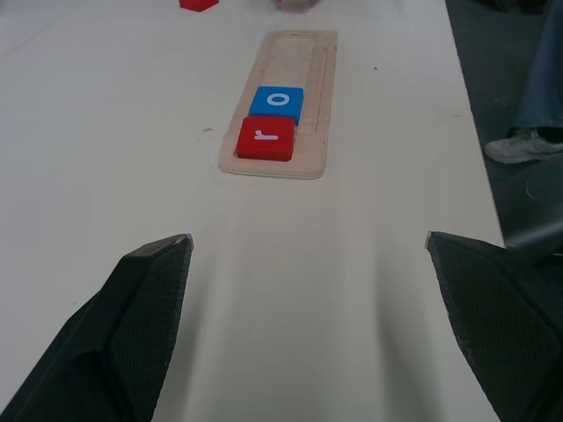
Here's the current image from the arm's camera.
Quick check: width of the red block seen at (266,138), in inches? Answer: 1.3 in
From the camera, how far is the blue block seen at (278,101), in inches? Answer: 9.2 in
